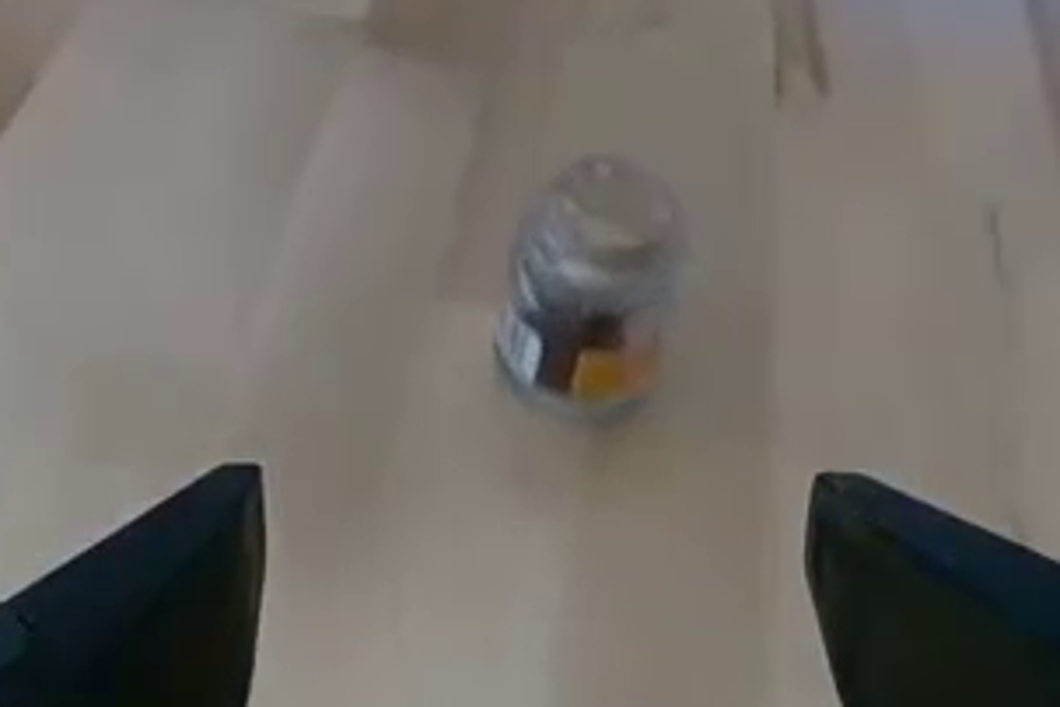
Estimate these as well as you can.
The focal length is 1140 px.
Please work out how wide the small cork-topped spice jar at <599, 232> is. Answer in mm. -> 37 mm
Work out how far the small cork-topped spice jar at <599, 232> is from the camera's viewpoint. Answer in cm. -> 25.4 cm
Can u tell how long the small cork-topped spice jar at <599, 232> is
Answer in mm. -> 64 mm
